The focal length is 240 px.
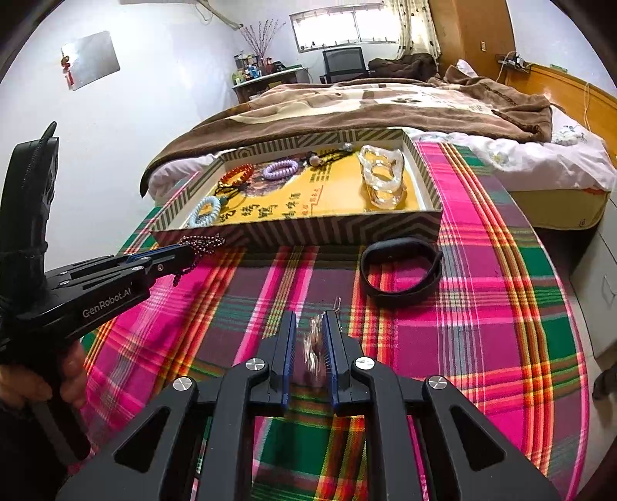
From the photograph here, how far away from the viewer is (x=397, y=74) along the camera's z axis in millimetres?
1557

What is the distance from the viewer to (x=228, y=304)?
0.629 feet

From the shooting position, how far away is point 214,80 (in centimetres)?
167.9

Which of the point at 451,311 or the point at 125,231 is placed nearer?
the point at 451,311

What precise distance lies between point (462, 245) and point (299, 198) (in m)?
0.18

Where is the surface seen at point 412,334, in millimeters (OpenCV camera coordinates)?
(69, 50, 140)

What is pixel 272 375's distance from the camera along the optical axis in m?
0.07

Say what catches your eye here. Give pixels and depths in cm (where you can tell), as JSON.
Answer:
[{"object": "black wristband", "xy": [401, 271], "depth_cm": 17.6}, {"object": "beads", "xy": [200, 242], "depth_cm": 18.4}, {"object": "silvery chain bracelet", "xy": [314, 347]}]

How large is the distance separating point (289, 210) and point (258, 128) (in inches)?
25.77

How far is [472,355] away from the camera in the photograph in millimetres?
116

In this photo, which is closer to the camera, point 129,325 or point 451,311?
point 451,311

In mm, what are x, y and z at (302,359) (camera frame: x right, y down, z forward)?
(-3, 65, 144)

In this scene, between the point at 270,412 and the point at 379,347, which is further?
the point at 379,347

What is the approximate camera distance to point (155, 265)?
0.14 metres

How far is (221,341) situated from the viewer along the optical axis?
167 mm

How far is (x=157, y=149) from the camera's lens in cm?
129.2

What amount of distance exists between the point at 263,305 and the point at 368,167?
17.1 centimetres

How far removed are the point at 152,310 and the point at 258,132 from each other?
27.07 inches
